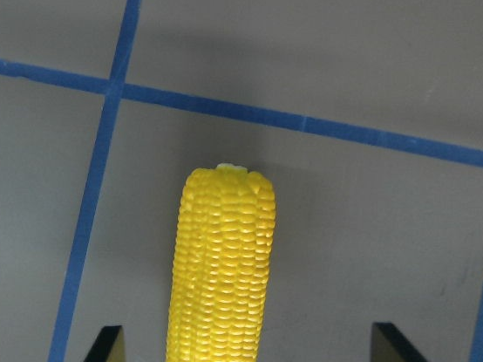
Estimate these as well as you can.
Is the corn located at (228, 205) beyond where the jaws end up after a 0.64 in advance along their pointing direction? yes
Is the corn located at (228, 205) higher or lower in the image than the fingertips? higher
